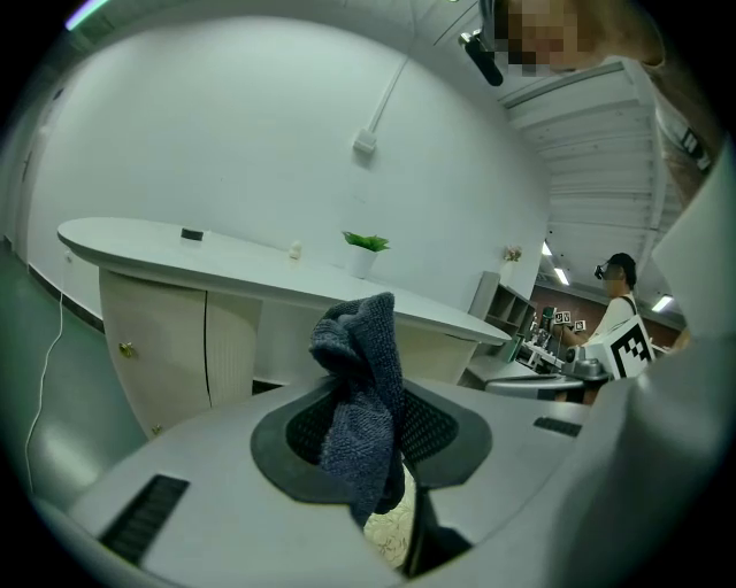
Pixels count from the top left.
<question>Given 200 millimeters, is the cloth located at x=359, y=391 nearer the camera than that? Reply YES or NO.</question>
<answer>YES</answer>
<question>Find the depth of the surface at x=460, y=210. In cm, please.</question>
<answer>86.5</answer>
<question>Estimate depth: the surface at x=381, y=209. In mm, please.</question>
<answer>727</answer>
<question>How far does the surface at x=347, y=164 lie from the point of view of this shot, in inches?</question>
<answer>24.8</answer>
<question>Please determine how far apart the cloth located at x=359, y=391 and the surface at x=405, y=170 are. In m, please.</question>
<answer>0.907</answer>
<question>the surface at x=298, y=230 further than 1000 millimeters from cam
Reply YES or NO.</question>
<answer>NO</answer>
